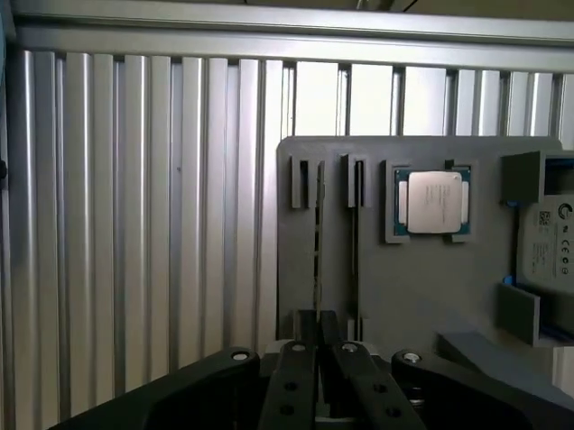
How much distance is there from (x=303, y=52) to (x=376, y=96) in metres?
0.061

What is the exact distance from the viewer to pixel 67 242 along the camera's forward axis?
9.94 inches

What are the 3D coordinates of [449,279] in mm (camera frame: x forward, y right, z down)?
(258, 119, 47)

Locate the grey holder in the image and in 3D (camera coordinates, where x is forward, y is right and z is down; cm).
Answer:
(422, 287), at (25.7, 9.9, 5.3)

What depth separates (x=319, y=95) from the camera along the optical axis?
0.842ft

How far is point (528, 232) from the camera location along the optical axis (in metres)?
0.242

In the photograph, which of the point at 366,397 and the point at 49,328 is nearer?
the point at 366,397

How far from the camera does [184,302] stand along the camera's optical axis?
0.258 metres

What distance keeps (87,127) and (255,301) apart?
173mm

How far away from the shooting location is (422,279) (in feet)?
0.844

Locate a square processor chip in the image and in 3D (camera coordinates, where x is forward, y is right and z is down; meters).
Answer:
(433,202), at (0.242, 0.100, -0.009)

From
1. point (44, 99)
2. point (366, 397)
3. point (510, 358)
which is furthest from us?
point (44, 99)

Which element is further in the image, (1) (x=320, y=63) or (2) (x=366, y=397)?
(1) (x=320, y=63)

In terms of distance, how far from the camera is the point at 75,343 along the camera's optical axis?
0.834ft

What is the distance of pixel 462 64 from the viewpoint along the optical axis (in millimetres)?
261

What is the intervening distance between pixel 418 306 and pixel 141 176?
0.726 ft

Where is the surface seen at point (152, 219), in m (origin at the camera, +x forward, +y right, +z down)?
(0.255, -0.096, 0.003)

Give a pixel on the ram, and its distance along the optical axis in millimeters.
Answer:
(317,242), 253 millimeters

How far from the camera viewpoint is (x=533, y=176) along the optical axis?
0.224 metres

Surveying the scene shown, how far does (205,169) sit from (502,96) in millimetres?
228
